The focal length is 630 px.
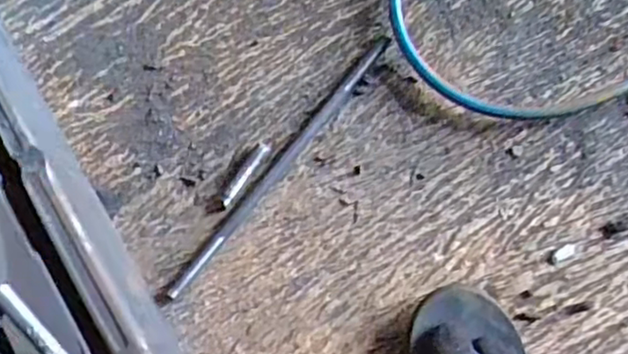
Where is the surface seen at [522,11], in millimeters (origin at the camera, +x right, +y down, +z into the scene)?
(195, -154, 591)

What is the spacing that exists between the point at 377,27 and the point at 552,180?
0.688 ft

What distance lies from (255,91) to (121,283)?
208 millimetres

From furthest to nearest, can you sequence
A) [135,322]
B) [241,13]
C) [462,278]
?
1. [241,13]
2. [462,278]
3. [135,322]

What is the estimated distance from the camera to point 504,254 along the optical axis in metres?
0.55

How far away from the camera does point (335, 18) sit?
1.955ft

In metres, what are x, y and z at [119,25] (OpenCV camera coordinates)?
(-0.184, -0.143, 0.597)

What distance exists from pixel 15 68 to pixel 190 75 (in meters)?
0.15

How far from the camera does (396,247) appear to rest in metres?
0.55

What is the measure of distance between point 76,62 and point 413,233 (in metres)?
0.35

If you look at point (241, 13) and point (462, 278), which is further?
point (241, 13)

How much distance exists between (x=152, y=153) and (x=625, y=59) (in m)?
0.44

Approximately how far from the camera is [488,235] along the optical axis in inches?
21.67

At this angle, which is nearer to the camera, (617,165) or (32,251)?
(32,251)

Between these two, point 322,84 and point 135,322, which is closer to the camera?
point 135,322

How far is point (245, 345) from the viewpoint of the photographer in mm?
534

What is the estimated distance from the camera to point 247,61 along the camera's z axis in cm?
59.0

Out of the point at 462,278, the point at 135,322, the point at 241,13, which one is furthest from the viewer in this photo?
the point at 241,13

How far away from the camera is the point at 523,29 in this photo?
587 millimetres

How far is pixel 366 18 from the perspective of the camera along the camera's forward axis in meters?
0.59

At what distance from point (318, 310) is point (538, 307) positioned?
0.19 m

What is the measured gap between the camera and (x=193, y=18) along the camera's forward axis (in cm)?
59.8

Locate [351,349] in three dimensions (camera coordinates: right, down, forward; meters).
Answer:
(0.031, 0.145, 0.531)
